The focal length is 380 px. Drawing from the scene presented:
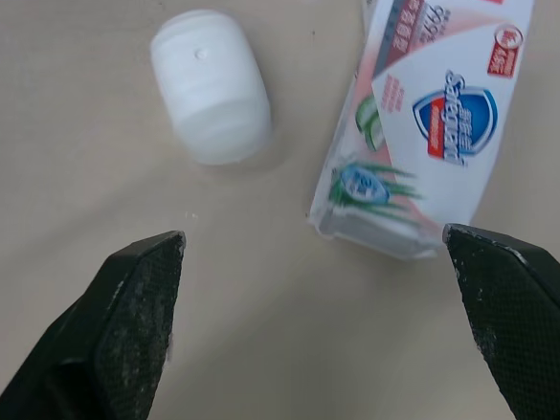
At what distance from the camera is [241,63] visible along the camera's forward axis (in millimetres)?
140

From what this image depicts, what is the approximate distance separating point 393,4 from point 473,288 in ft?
0.336

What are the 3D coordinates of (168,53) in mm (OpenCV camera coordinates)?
(-43, -61, 144)

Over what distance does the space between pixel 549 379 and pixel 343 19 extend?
0.516 ft

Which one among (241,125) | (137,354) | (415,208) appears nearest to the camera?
(137,354)

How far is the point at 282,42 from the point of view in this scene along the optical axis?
0.545 feet

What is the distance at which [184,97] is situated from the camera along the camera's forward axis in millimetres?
141

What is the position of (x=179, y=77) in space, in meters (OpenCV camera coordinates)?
(-0.038, -0.051, 0.143)

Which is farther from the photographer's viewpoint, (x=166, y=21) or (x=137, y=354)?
(x=166, y=21)

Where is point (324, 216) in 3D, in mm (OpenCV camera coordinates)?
(16, 2, 132)

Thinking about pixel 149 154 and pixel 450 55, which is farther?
pixel 149 154

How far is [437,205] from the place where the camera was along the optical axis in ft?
0.382

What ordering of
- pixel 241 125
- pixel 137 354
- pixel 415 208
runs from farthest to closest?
pixel 241 125
pixel 415 208
pixel 137 354

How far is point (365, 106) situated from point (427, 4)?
0.047 meters

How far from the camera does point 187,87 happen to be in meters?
0.141

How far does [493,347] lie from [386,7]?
11.4cm

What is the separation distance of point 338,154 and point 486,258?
5.7 cm

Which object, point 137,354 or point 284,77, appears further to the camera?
point 284,77

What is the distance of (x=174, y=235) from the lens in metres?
0.095

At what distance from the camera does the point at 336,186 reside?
0.398 ft

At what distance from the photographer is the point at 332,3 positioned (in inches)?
6.71

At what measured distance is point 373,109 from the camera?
0.123m

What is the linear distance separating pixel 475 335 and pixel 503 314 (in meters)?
0.014
